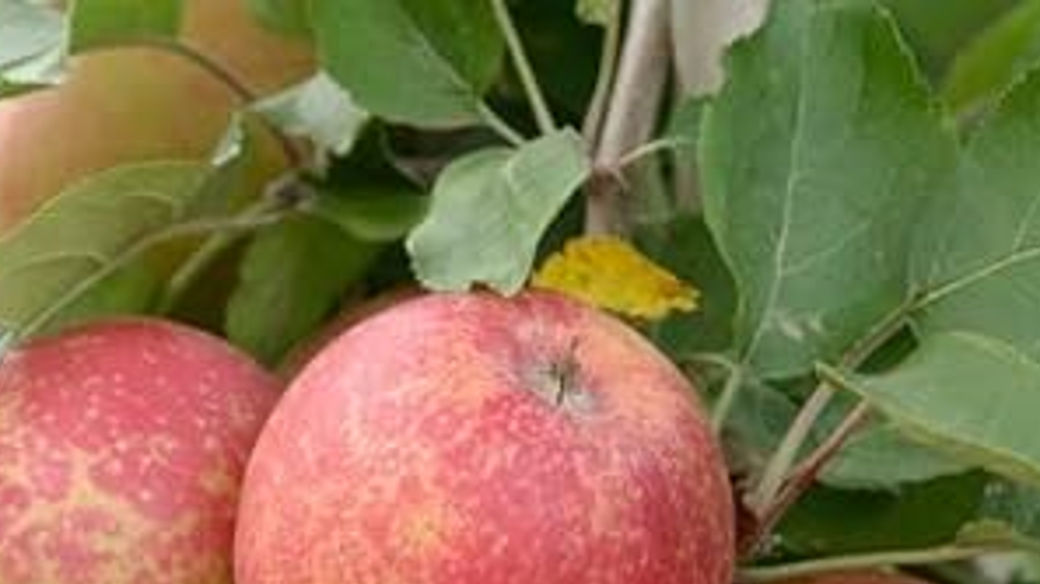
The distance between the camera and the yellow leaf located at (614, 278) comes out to 69 cm.
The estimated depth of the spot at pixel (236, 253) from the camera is 76 cm.
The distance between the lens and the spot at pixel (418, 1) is 72 cm.
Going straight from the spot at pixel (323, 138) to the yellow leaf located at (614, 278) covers 7 cm.
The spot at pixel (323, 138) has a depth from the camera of 74 cm.
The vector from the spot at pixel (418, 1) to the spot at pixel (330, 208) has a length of 4 cm.
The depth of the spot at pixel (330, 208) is 74 cm.
